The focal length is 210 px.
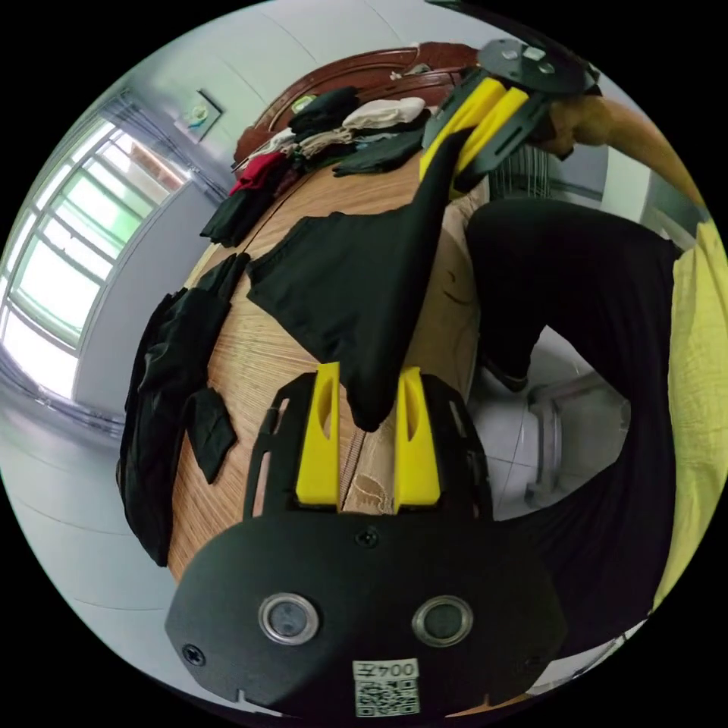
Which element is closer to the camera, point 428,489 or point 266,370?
point 428,489

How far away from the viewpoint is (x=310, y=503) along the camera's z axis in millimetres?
60

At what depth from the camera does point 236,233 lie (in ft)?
2.501

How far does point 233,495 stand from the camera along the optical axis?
302 millimetres

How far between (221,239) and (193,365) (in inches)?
28.66

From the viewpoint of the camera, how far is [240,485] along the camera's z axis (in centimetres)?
30.3

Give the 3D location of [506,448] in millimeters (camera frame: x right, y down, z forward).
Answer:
(482, 270, 621)

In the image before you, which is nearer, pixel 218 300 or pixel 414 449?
pixel 414 449

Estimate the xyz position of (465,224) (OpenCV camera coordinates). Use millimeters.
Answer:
(184, -268, 318)

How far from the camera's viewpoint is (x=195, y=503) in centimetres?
34.0

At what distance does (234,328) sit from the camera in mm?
478

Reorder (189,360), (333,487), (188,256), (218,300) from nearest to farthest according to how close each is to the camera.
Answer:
(333,487), (189,360), (218,300), (188,256)

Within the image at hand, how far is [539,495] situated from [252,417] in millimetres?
809

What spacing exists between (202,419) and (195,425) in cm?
4.8

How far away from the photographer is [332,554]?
0.136 ft

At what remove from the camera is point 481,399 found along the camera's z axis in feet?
2.361

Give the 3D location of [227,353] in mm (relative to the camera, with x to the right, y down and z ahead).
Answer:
(-334, -42, 454)

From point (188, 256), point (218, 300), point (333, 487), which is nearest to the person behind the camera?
point (333, 487)

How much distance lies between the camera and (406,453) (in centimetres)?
7.4

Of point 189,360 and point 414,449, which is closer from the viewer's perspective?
point 414,449

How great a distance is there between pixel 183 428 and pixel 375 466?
1.763 feet

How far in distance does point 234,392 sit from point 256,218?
36.18 inches

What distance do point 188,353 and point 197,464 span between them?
285 millimetres
